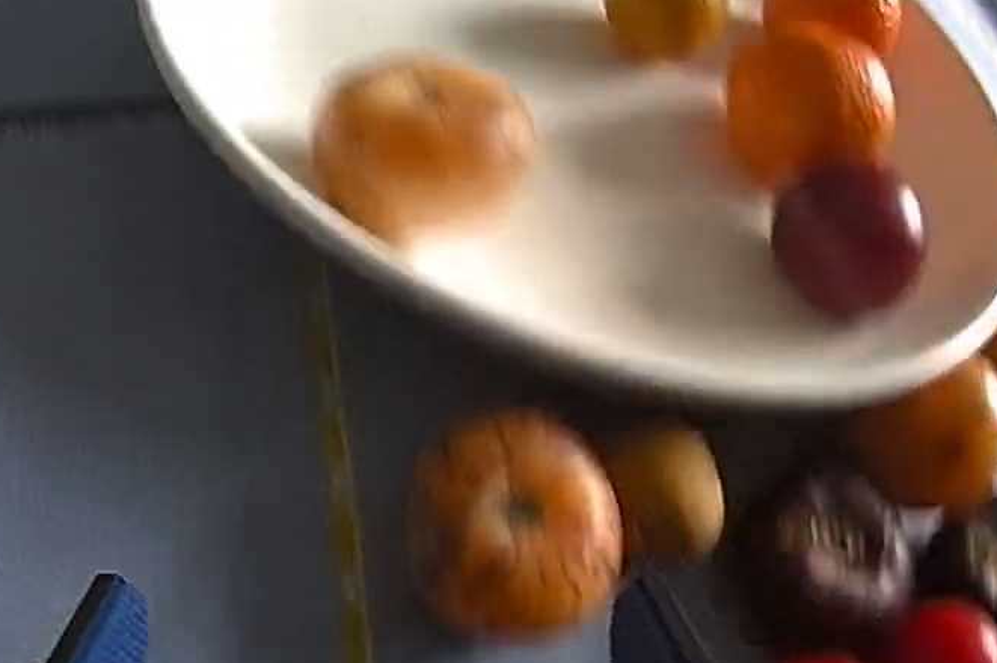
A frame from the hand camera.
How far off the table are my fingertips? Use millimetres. The tips are 39 millimetres up.
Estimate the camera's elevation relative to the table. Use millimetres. It's 168 millimetres up.
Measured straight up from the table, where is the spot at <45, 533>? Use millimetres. Its height is 0 millimetres.
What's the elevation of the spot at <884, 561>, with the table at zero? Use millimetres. It's 19 millimetres up.
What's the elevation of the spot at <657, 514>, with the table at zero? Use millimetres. It's 22 millimetres up.
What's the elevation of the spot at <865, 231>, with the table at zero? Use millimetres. Its height is 40 millimetres.
